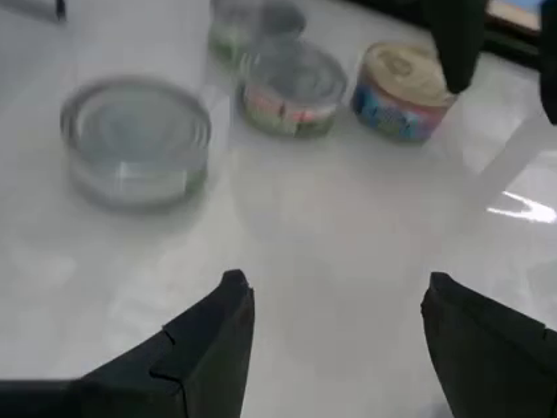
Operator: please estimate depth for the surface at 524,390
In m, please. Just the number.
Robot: 0.063
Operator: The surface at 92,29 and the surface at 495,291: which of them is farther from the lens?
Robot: surface at 92,29
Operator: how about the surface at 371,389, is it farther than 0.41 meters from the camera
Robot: No.
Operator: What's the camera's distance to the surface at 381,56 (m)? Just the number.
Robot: 0.359
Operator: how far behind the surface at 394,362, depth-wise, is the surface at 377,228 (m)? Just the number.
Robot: 0.060
